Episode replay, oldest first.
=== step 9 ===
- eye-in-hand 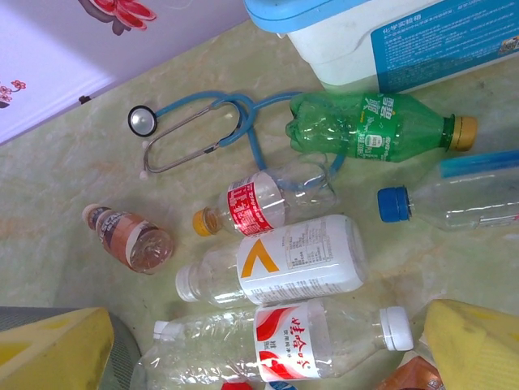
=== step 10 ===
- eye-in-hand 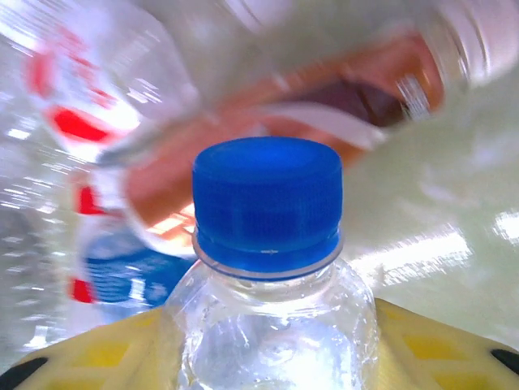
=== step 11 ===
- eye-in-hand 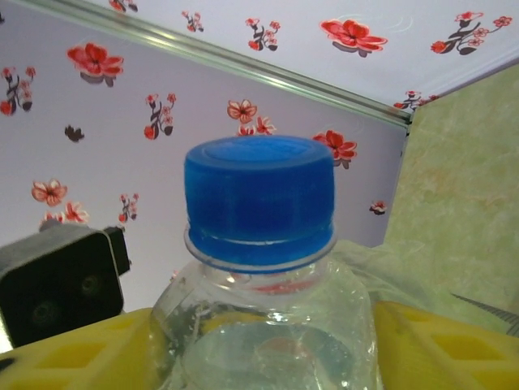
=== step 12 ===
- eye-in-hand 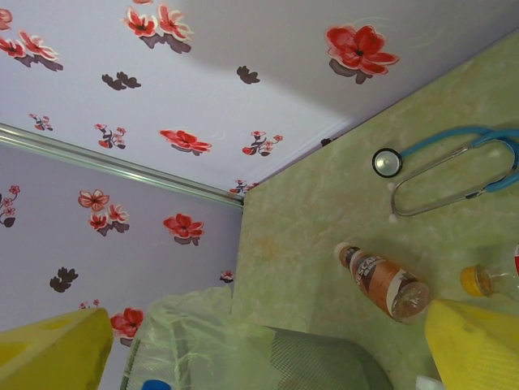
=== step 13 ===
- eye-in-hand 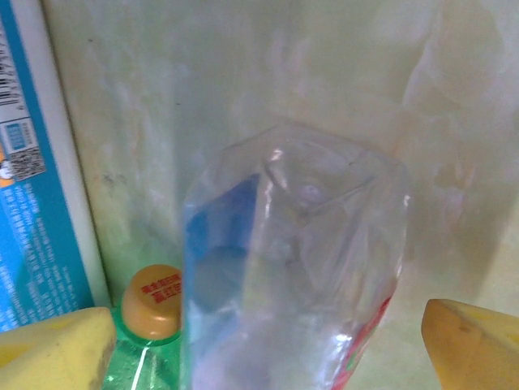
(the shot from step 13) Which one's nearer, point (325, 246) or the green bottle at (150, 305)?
Point (325, 246).
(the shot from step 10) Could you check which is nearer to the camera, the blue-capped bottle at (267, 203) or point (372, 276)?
The blue-capped bottle at (267, 203).
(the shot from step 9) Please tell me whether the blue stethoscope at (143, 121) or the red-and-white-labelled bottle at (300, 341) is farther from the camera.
The blue stethoscope.
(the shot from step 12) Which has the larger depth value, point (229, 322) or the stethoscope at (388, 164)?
The stethoscope at (388, 164).
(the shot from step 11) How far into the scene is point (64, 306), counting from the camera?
12.1 cm.
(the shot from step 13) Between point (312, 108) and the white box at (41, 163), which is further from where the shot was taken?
The white box at (41, 163).
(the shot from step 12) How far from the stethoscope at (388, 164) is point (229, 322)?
32.3 cm.
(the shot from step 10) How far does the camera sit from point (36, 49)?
14.4 cm.
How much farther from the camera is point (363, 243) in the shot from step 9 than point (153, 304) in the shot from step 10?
11.8 cm.
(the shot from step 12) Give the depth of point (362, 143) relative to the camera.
56.1 cm.
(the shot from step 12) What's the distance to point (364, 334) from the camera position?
45.0 cm.
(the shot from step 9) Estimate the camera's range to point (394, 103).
26.6 cm.
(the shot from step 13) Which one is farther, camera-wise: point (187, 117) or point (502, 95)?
Point (187, 117).
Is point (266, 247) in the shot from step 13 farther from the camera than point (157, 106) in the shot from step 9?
Nope.
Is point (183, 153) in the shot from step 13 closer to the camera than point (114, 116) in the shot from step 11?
Yep.
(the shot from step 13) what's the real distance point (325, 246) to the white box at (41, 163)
13.0 cm.
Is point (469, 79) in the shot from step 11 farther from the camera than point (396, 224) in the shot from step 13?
Yep.
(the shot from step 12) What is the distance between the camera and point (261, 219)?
81.0 cm.
